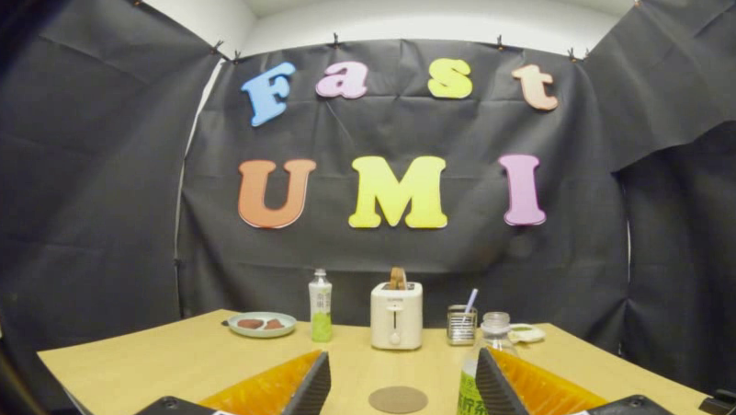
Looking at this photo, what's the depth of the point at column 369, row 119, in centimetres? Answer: Its depth is about 111.1 cm.
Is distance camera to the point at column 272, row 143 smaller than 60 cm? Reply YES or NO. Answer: NO
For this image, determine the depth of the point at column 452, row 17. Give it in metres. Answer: It's roughly 1.295 m from the lens.
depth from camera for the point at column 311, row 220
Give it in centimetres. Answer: The camera is 104.4 cm from the point at column 311, row 220.
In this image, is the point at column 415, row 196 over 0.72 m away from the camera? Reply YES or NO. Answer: YES
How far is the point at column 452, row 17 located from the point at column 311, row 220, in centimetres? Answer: Just about 148.1 cm.
